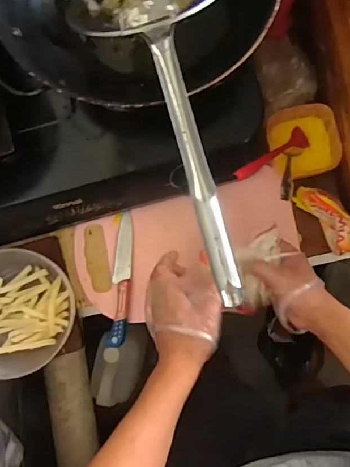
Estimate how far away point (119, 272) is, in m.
0.598
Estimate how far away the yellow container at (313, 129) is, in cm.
59.7
